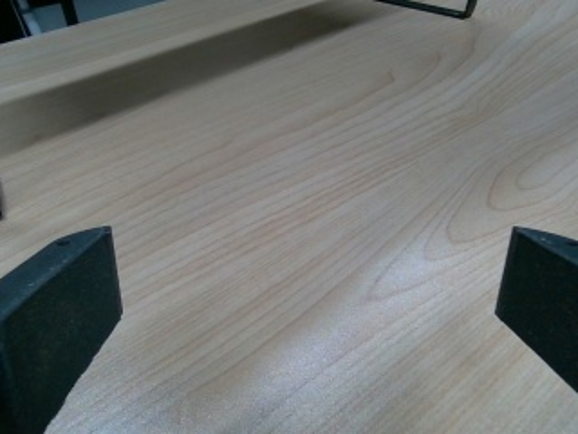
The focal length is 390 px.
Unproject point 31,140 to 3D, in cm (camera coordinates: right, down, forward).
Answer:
(-11.6, -3.5, 16.9)

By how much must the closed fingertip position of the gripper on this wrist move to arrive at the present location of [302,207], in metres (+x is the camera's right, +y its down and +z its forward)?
(0.001, -0.011, 0.021)

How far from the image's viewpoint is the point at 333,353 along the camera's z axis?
9.7 centimetres

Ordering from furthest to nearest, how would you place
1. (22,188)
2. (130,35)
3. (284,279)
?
(130,35), (22,188), (284,279)

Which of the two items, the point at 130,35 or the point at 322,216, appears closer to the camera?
the point at 322,216

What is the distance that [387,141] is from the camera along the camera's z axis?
163 mm

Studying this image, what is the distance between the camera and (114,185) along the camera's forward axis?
14.6 cm

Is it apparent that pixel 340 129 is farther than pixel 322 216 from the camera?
Yes

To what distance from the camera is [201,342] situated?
99mm

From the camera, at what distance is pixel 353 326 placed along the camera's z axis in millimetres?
102

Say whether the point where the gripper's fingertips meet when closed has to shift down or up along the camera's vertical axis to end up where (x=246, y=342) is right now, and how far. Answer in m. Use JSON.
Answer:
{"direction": "down", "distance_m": 0.024}

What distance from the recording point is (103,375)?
9.3cm

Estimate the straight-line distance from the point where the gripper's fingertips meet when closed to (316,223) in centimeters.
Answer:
1.7

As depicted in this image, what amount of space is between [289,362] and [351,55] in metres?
0.187

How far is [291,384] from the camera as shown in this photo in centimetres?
9.1

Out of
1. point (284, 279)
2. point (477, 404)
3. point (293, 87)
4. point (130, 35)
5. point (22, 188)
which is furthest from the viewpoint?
point (130, 35)

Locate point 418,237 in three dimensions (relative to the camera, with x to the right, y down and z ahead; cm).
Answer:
(4.0, 0.6, 12.4)

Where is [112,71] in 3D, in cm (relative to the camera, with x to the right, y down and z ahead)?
(-10.0, -8.3, 21.8)

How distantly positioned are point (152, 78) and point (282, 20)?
11.0 centimetres

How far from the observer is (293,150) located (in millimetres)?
160

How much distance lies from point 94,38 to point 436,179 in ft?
0.783

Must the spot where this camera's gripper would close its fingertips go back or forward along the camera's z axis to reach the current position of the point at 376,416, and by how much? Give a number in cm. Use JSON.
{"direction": "back", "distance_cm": 2.8}

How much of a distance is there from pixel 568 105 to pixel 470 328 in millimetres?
136

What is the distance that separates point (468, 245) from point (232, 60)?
0.168 m

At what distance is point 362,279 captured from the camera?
11.3 cm

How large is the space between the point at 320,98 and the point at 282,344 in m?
0.129

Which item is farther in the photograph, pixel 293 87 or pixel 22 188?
pixel 293 87
